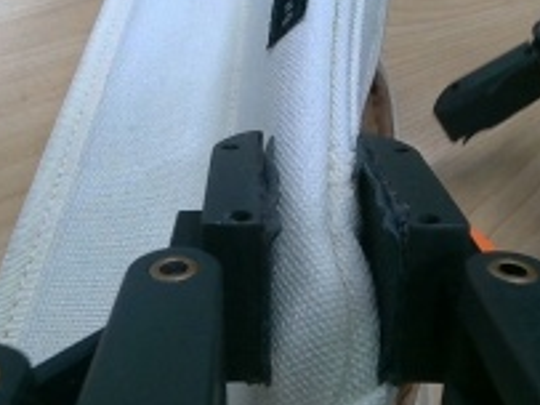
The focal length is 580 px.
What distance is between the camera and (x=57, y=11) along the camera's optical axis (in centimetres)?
23.6

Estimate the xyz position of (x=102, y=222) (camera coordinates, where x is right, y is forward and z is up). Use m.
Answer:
(-0.052, 0.180, -0.006)

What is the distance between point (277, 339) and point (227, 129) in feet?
0.384

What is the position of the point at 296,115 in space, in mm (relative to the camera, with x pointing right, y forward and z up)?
(5, 119, 18)

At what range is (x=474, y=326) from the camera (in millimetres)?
71

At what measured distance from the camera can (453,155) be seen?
240 millimetres

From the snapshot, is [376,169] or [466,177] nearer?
[376,169]

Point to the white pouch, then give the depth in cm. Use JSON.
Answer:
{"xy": [307, 113], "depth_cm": 11.8}

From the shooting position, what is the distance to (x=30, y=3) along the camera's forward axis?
0.236 metres

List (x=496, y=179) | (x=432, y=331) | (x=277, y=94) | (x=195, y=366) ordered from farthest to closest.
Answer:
(x=496, y=179) > (x=277, y=94) > (x=432, y=331) > (x=195, y=366)

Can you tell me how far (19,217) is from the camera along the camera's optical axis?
178 mm

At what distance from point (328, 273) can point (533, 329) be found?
0.035 meters

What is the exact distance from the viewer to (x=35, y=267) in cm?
16.9

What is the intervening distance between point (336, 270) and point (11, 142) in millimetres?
145

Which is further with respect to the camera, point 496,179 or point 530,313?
point 496,179

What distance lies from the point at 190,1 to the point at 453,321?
0.192 m

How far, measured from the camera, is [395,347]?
8.8cm

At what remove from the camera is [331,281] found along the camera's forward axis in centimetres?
9.2
